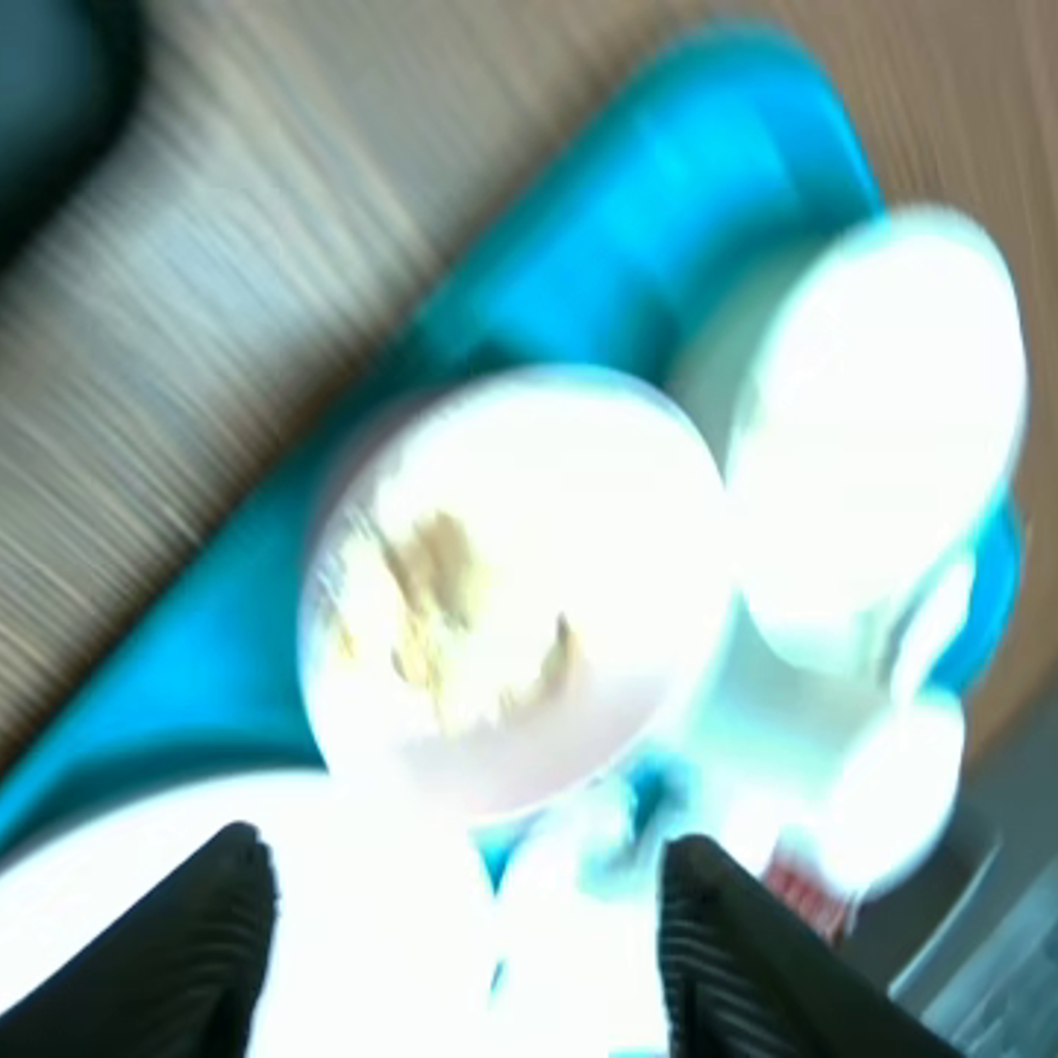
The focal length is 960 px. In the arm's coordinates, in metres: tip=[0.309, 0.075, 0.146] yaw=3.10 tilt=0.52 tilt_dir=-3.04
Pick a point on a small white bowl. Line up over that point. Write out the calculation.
Small white bowl: at (556, 454)
Where the gripper would land: (132, 455)
Gap right in the image ≈ 0.104 m
Gap up in the image ≈ -0.010 m
Image right, in the arm's axes = (cos(yaw), sin(yaw)) = (cos(3.10), sin(3.10)) = (-0.999, 0.042)
Image up, in the arm's axes = (-sin(yaw), cos(yaw)) = (-0.042, -0.999)
Move = gap right * image right + gap up * image up = 0.104 * (-0.999, 0.042) + (-0.010) * (-0.042, -0.999) = (-0.103, 0.014) m
Goal = tip + move = (0.309, 0.075) + (-0.103, 0.014) = (0.206, 0.089) m
Distance to move = sqrt((-0.103)^2 + 0.014^2) = 0.104 m
Lined up before the move (within 0.02 m)? 0.104 >= 0.02, so no
